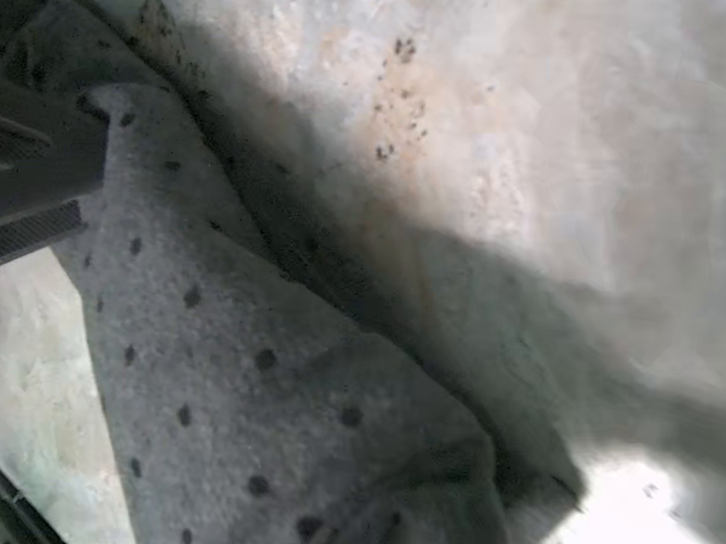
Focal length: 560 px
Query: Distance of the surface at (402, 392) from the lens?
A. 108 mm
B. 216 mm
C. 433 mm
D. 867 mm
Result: A. 108 mm
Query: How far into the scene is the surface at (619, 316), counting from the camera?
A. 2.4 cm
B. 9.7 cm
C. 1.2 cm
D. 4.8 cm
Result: B. 9.7 cm
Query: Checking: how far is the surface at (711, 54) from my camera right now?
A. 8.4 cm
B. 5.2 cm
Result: A. 8.4 cm
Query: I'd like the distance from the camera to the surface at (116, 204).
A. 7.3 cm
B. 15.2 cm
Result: B. 15.2 cm
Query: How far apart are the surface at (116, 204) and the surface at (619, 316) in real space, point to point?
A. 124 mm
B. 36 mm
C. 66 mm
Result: A. 124 mm
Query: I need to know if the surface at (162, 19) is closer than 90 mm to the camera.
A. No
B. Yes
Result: A. No
